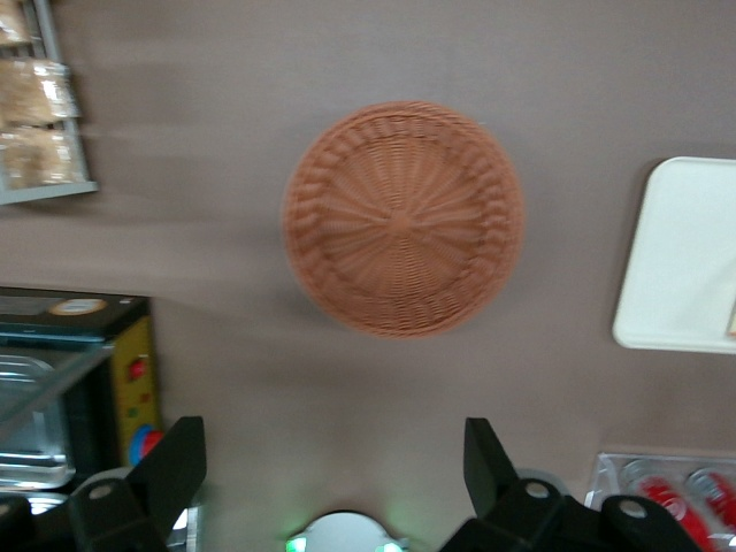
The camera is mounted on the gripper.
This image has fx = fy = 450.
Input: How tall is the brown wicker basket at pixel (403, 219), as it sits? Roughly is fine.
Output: Its top is 62 millimeters up.
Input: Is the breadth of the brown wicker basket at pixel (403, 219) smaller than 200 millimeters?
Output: No
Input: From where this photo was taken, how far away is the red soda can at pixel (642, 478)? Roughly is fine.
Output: Approximately 691 millimeters.
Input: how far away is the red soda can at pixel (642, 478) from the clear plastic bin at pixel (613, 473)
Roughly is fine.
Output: Just about 40 millimeters.
